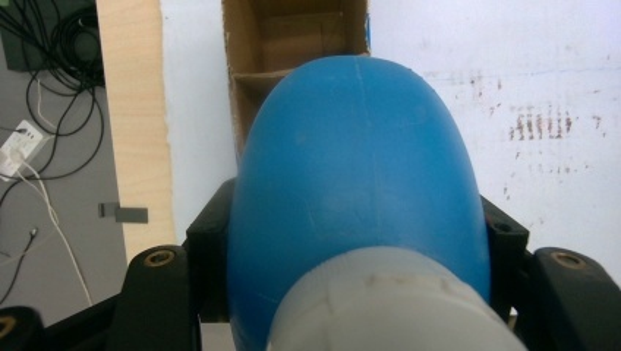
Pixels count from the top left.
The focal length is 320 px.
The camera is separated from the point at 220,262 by 7.7 centimeters.
